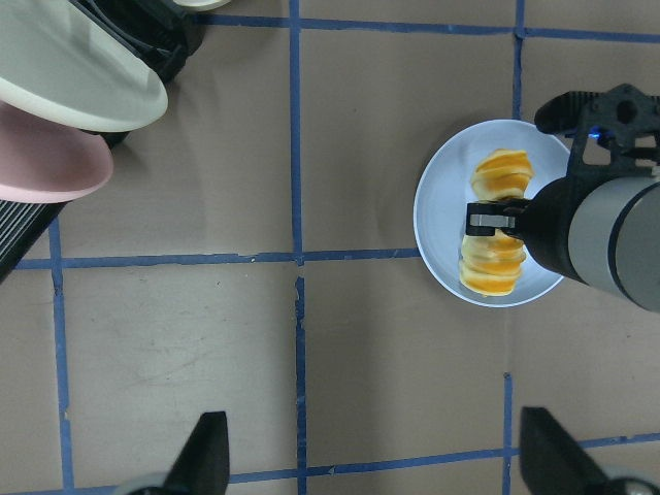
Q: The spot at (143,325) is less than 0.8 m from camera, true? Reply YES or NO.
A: YES
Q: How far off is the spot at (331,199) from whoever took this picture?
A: 0.507 m
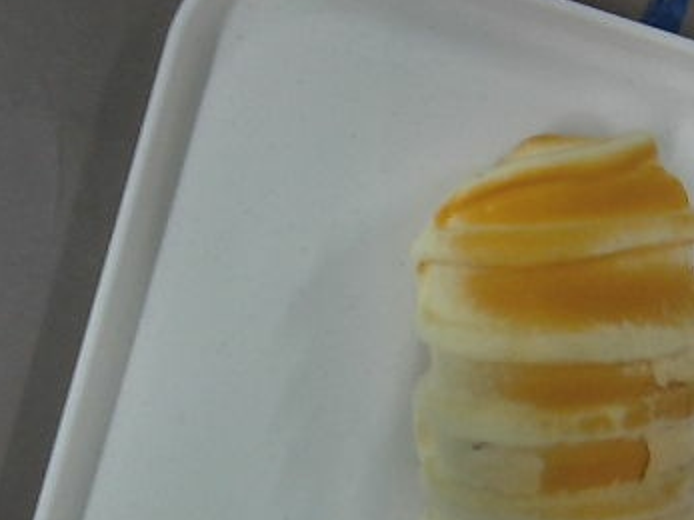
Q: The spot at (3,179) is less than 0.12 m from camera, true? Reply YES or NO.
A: NO
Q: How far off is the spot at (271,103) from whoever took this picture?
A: 0.217 m
